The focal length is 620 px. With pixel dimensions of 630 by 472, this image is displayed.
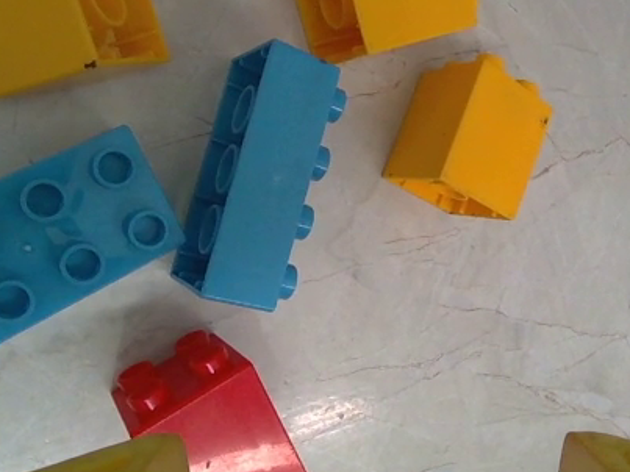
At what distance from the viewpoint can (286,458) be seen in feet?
0.515

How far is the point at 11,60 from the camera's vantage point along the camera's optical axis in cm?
13.5

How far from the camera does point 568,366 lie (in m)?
0.244

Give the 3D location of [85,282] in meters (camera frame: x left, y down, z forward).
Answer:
(0.050, 0.010, 0.140)

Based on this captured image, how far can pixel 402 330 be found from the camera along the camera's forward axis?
207 millimetres

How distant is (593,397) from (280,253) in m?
0.175

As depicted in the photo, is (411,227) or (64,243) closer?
(64,243)

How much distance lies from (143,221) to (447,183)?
0.082 metres

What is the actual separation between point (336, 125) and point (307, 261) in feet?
0.141

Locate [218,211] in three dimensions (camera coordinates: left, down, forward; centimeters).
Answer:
(2.4, -0.6, 15.6)

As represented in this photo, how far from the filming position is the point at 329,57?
0.179m

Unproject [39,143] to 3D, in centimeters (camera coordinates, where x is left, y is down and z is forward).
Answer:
(6.7, -2.3, 15.6)

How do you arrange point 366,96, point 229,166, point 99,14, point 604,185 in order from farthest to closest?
1. point 604,185
2. point 366,96
3. point 229,166
4. point 99,14

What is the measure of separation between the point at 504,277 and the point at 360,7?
0.118 metres

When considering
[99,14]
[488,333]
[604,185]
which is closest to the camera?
[99,14]

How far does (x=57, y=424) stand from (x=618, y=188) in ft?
0.729

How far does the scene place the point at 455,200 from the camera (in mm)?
206

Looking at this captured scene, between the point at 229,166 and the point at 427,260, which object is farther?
the point at 427,260

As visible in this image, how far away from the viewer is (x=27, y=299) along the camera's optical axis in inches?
5.42

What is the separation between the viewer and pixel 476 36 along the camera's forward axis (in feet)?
0.687

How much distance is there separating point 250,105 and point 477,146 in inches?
2.64

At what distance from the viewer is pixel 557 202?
0.765ft

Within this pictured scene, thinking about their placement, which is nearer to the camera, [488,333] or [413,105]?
[413,105]
